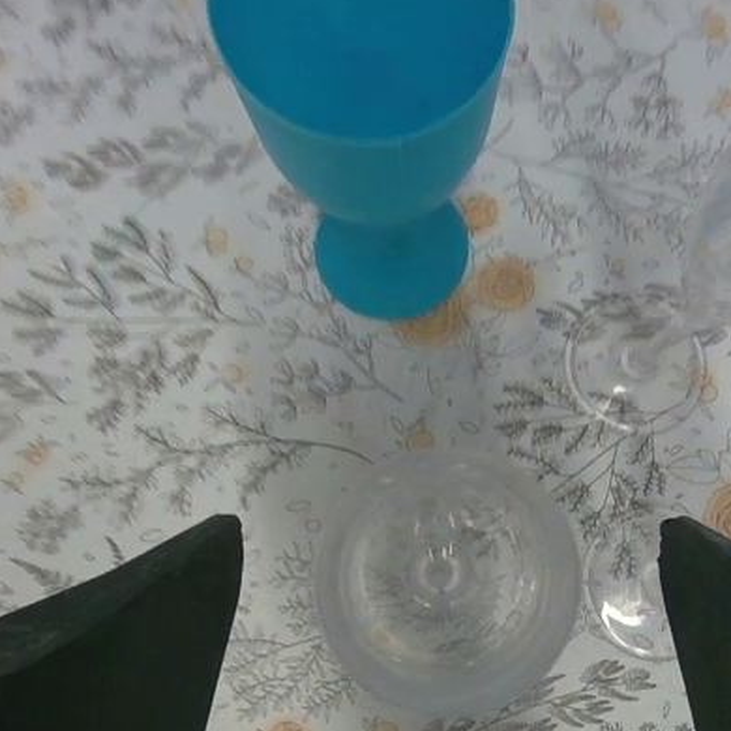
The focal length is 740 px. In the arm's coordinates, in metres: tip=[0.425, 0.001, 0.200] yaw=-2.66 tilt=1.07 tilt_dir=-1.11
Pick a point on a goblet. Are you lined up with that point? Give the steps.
Goblet: at (364, 81)
Spot straight below the gripper: (438, 567)
Gap right in the picture ≈ -0.028 m
Gap up in the picture ≈ 0.165 m
Picture right, in the arm's axes = (cos(yaw), sin(yaw)) = (cos(-2.66), sin(-2.66)) = (-0.886, -0.463)
Picture up, in the arm's axes = (-sin(yaw), cos(yaw)) = (0.463, -0.886)
Move = gap right * picture right + gap up * picture up = -0.028 * (-0.886, -0.463) + 0.165 * (0.463, -0.886) = (0.101, -0.133) m
New position = tip + move = (0.425, 0.001) + (0.101, -0.133) = (0.526, -0.132) m
Length of the move = sqrt(0.101^2 + (-0.133)^2) = 0.167 m
Lined up (within 0.02 m)? 0.167 >= 0.02, so no
